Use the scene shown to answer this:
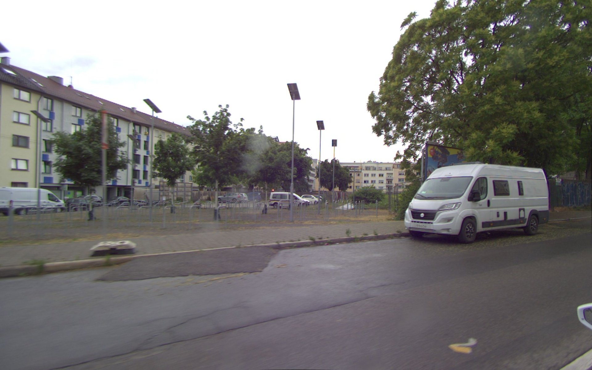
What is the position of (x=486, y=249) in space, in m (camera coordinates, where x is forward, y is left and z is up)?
(7.98, -4.94, -1.57)

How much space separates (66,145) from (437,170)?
19674mm

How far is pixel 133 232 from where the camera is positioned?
1105 centimetres

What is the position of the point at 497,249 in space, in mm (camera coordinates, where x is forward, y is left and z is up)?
(7993, -5235, -1575)

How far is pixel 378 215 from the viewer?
17.1 m

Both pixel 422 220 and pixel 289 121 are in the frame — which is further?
pixel 289 121

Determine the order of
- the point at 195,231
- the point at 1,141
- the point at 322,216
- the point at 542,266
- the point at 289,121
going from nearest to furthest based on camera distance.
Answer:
1. the point at 542,266
2. the point at 195,231
3. the point at 289,121
4. the point at 322,216
5. the point at 1,141

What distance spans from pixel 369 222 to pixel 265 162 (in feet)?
36.7

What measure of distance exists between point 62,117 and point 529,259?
5294cm

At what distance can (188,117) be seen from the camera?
16.9 m

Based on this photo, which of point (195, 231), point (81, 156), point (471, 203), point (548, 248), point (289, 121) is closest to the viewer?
point (548, 248)

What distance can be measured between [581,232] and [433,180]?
542 cm

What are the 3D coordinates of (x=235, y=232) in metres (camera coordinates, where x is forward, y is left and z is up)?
(9.82, 2.04, -1.41)

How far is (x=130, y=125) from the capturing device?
54.4 metres

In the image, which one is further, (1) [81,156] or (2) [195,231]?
(1) [81,156]

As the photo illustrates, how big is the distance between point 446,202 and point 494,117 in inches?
255

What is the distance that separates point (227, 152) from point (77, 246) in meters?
9.26

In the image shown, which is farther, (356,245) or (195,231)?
(195,231)

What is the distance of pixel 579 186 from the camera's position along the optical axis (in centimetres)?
2483

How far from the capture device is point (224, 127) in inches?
608

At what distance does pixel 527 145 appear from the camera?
1720 centimetres

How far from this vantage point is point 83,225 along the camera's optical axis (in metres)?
14.1

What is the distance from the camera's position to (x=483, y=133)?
14.3m
